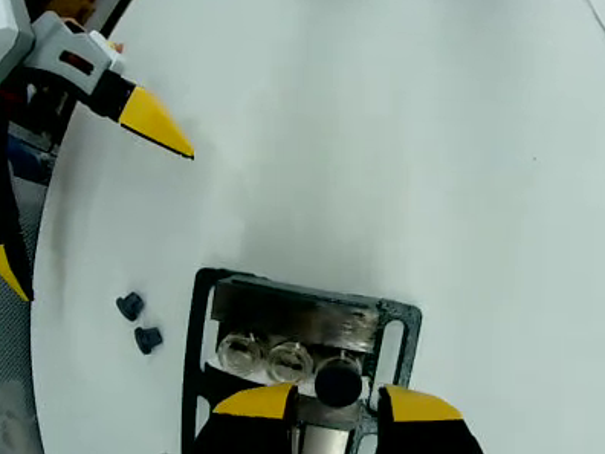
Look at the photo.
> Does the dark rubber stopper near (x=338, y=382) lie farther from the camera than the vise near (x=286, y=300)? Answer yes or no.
No
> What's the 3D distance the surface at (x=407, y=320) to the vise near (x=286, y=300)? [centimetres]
Best guess: 7.4 centimetres.
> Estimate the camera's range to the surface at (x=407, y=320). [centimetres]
The depth is 17.1 centimetres.
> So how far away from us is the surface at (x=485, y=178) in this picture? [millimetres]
That's 183 millimetres.
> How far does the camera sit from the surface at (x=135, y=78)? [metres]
The surface at (x=135, y=78) sits about 0.231 metres away.
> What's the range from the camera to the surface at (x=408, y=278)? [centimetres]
18.0 centimetres from the camera.
